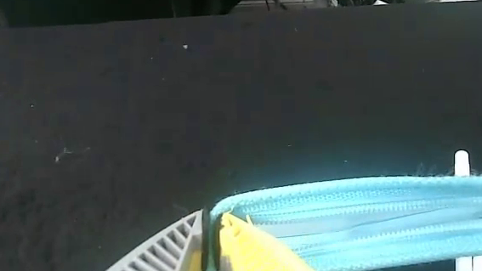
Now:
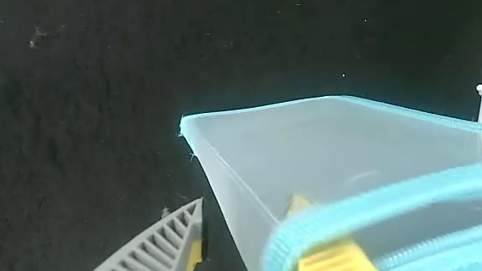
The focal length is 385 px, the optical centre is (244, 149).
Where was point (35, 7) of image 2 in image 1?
[67, 132]
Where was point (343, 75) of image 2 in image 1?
hidden
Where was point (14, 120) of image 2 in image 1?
[20, 223]
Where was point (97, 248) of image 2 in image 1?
out of view
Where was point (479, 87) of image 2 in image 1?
hidden
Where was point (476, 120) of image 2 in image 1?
hidden
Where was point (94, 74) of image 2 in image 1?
[105, 188]
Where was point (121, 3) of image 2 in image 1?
[140, 134]
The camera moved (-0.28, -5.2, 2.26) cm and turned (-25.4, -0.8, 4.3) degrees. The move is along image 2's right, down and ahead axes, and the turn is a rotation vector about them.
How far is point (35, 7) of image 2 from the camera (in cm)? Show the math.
In image 1: (67, 132)
Lens distortion: small
Corrected for the turn = (67, 132) rotated by (25.4, 0.8, -4.3) degrees = (45, -38)
Shift in y = -38 − 7 = -45 px
Pixels from centre = -38 − 149 = -187 px
Depth = (focal length × move down − pixels from centre × move ahead) / shift = (385 × (-5.2) − (-187) × 2.26) / (-45) = (-2002 − (-422.62)) / (-45) = -1579.38 / (-45) = 35.1 cm
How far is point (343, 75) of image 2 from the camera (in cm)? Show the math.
In image 1: hidden, so can't triangulate
Estimated depth ≈ 31.9 cm
